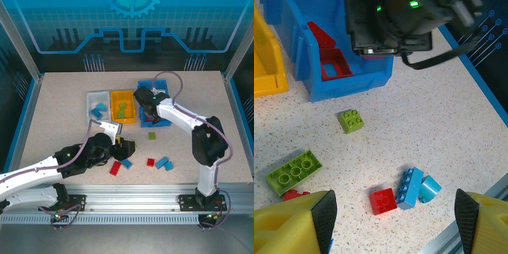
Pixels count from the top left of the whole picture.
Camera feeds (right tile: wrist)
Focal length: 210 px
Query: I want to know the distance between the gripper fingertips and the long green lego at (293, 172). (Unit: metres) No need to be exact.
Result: ~0.23 m
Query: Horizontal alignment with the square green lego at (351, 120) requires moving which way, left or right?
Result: left
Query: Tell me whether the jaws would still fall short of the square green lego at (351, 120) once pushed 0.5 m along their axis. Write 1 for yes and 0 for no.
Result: 0
